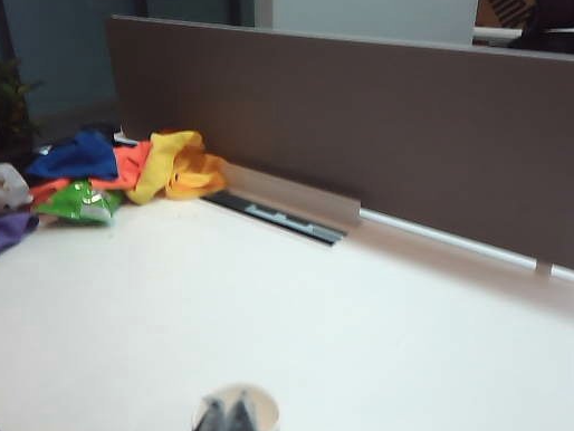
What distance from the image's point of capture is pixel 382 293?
2.608 feet

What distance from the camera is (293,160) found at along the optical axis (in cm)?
105.7

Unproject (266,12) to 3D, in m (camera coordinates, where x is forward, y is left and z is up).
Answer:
(2.388, 0.098, 0.957)

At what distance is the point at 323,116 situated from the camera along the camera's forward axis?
965 mm

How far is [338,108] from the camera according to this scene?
93.7cm

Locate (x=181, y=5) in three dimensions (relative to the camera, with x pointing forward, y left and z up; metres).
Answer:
(3.949, 0.826, 1.648)

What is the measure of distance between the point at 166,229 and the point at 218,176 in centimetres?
20.7

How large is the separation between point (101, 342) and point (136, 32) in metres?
0.777

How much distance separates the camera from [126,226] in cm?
99.8

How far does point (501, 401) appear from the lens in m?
0.602

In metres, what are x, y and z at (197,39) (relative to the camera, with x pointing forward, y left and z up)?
(1.076, 0.192, 0.375)

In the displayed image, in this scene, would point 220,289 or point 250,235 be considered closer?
point 220,289

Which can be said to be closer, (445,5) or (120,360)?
(120,360)

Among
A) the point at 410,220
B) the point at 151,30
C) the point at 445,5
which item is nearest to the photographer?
the point at 410,220

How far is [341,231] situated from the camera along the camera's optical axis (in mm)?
977

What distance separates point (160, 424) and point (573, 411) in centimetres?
46.7

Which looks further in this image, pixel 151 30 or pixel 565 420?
pixel 151 30

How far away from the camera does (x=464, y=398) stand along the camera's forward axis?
607mm

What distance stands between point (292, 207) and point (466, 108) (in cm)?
40.7

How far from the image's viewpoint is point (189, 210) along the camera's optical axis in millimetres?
1061

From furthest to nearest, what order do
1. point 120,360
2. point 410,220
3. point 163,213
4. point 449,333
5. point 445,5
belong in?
point 445,5
point 163,213
point 410,220
point 449,333
point 120,360

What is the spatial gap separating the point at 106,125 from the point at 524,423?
1.120 metres

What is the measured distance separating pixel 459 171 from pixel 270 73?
40.8cm
